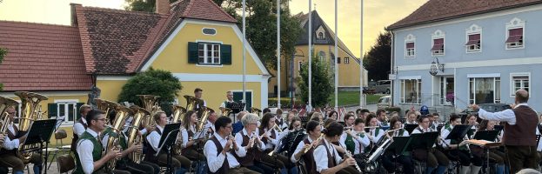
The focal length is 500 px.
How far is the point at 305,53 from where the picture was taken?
62.2 m

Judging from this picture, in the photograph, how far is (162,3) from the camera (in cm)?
2755

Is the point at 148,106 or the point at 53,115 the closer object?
the point at 148,106

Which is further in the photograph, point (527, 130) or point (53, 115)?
point (53, 115)

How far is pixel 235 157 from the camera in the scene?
7680mm

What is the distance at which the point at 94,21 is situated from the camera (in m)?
23.5

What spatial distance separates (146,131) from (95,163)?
2.77 m

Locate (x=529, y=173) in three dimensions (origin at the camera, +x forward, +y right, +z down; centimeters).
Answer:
(301, 156, 52)

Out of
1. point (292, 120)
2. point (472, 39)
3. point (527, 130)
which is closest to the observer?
point (527, 130)

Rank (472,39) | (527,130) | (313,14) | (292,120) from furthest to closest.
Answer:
(313,14), (472,39), (292,120), (527,130)

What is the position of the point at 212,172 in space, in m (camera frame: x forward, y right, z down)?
(7.06, -0.82, 1.21)

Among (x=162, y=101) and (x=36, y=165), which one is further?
(x=162, y=101)

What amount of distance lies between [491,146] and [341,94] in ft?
151

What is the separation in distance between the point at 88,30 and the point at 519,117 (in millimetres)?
19431

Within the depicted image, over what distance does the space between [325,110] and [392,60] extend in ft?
57.5

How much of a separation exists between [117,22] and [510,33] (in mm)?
19825

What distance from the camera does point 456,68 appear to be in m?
28.8

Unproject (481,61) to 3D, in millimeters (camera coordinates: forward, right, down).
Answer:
(27406, 11531, -1406)

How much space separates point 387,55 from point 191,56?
37.7 m

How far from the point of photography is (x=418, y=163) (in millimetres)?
9844

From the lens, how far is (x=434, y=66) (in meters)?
30.1

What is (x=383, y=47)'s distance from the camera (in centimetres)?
5706

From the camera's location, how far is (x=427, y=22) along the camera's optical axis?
99.3ft
